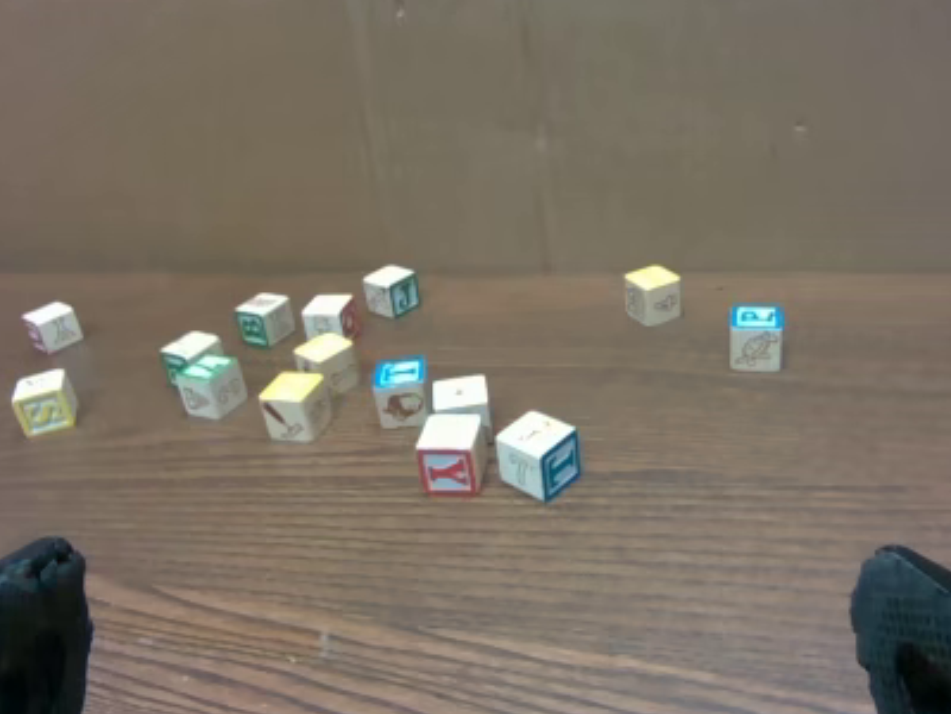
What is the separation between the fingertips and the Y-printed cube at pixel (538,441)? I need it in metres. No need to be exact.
0.29
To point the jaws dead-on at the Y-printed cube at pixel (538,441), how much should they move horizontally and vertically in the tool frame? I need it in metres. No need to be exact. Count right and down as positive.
0.02, 0.15
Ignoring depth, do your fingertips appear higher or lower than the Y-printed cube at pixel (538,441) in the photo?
lower
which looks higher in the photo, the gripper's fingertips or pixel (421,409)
pixel (421,409)
